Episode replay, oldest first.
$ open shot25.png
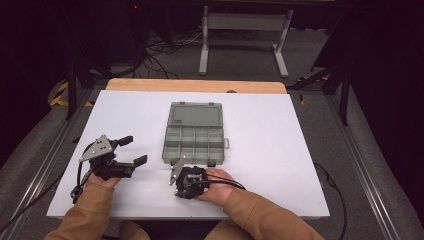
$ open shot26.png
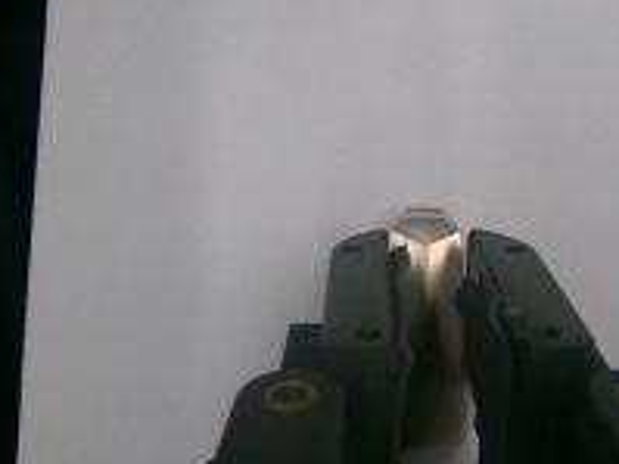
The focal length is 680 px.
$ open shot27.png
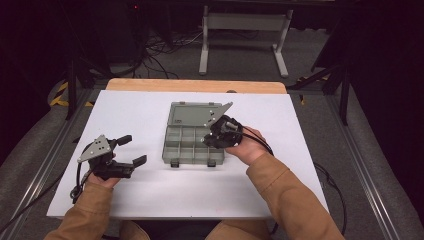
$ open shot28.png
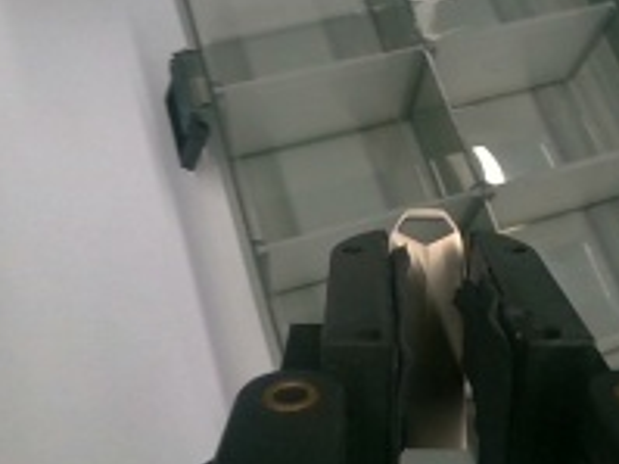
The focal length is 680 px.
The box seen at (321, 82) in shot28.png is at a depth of 19.7 cm.
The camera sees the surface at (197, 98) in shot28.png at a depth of 19.6 cm.
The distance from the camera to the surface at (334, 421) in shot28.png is 6.5 cm.
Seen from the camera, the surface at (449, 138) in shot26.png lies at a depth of 11.5 cm.
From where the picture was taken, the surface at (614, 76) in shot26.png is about 11.4 cm away.
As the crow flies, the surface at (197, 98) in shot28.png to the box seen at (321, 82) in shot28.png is 3.6 cm.
